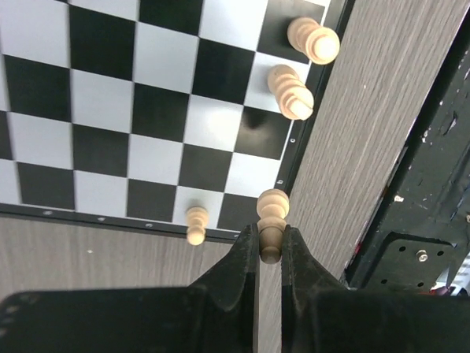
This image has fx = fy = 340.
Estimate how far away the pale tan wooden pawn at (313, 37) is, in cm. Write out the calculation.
Real size ≈ 1.3 cm
Endpoints: (305, 54), (320, 26)
Size in pixels = √((320 - 305)² + (54 - 26)²) = 32 px
Distance = focal length × real size / size in pixels = 340 × 1.3 / 32 = 13.8 cm
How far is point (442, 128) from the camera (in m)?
0.252
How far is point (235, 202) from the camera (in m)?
0.241
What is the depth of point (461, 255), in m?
0.320
